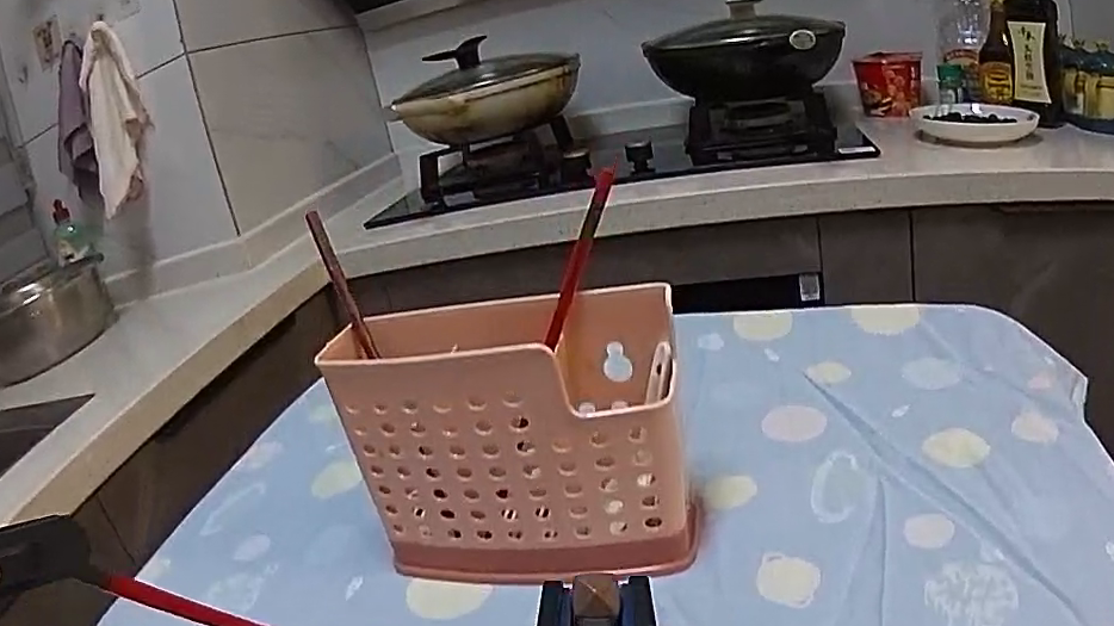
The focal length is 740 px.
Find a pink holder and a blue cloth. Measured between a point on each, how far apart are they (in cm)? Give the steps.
Pink holder: at (484, 475), depth ~ 38.9 cm
Blue cloth: at (935, 588), depth ~ 35.2 cm
Difference across the image ~ 24.3 cm
Depth difference = 38.9 - 35.2 = 3.7 cm
Distance = sqrt(difference across the image**2 + depth difference**2) = sqrt(24.3**2 + 3.7**2) = 24.6 cm
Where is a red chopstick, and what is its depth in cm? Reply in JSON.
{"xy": [604, 184], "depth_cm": 37.1}
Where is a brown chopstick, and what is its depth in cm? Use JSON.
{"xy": [339, 280], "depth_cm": 41.6}
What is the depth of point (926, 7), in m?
1.16
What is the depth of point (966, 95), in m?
1.09
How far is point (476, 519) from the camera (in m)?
0.41
